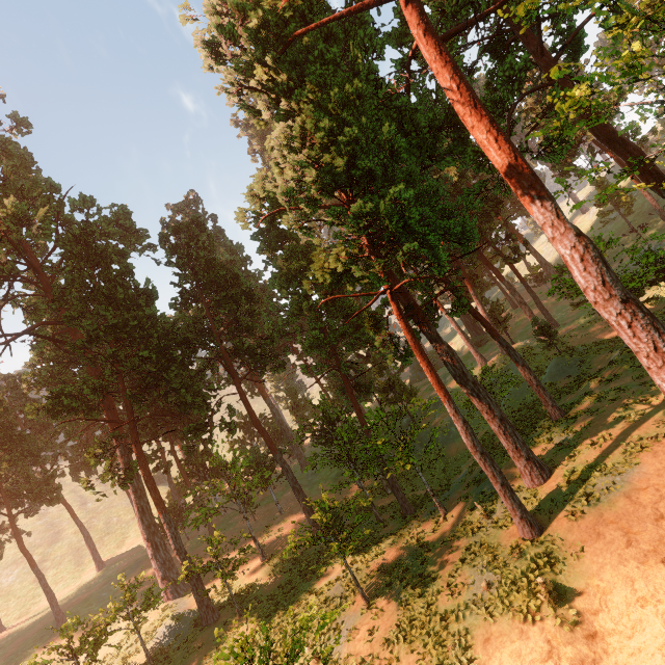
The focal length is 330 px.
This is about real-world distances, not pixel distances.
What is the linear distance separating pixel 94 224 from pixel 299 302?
60.1ft

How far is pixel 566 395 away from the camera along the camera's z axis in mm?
22750

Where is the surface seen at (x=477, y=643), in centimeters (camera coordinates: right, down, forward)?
(471, 1011, 1080)

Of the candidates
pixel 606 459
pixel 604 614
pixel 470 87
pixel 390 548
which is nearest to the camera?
pixel 604 614

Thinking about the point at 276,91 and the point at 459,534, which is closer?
the point at 276,91

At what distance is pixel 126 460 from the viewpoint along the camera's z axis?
1165 inches

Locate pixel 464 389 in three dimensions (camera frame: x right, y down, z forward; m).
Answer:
(6.61, 2.82, 16.58)

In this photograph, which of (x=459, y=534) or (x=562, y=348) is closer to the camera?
(x=459, y=534)

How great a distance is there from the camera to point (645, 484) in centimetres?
1196

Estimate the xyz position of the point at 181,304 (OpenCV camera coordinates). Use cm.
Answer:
(-1513, -276, 3328)

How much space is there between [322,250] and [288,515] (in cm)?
2822

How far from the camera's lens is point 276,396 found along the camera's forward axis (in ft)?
236

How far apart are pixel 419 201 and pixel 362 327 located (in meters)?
11.4

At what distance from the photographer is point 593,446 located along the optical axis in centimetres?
1527

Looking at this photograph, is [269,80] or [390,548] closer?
[269,80]

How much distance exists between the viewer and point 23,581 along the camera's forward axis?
160 ft

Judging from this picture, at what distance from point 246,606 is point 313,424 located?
1420 cm

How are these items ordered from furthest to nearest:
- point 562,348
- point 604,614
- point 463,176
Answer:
point 463,176, point 562,348, point 604,614

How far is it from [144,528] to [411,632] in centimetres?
2520

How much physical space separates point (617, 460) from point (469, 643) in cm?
914

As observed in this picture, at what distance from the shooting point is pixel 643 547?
10188 millimetres

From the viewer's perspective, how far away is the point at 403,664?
1173 centimetres

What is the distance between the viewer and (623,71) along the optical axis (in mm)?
9227
